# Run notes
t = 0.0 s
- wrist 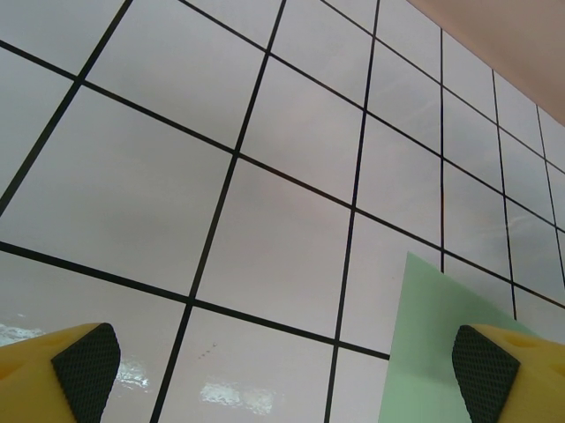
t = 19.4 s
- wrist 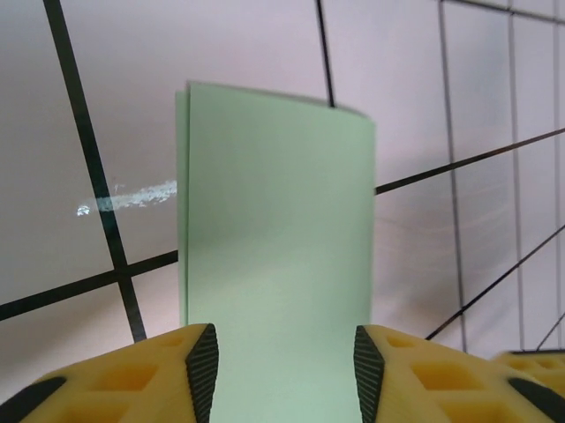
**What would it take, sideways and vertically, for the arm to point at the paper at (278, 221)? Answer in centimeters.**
0.3 centimetres left, then 0.7 centimetres up

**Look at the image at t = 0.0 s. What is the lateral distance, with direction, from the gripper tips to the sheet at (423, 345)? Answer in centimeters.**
10.6 centimetres right

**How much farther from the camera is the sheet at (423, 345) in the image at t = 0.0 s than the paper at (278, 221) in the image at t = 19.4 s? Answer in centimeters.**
12.0 centimetres

